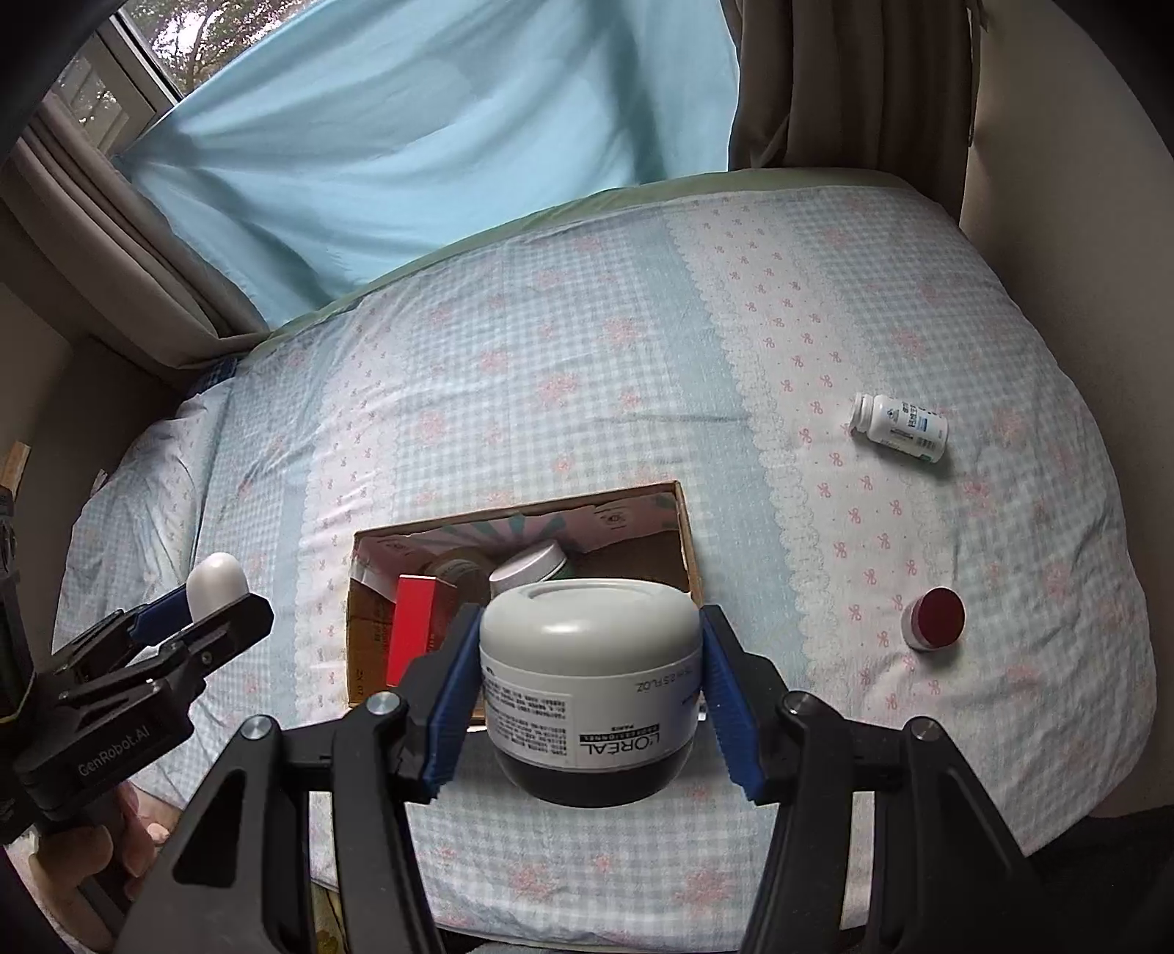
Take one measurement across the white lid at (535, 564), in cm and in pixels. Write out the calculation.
Physical size ≈ 6.9 cm
Opposite edges: (489, 584), (564, 553)
Size in pixels = √((564 − 489)² + (584 − 553)²) = 81 px
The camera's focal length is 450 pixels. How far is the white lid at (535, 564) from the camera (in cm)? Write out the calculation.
Depth = focal length × physical size / size in pixels = 450 × 6.9 / 81 = 38.3 cm
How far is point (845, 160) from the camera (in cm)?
55.6
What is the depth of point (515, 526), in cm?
38.7
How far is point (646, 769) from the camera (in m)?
0.086
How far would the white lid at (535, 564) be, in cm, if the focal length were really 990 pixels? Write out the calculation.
Depth = focal length × physical size / size in pixels = 990 × 6.9 / 81 = 84.3 cm
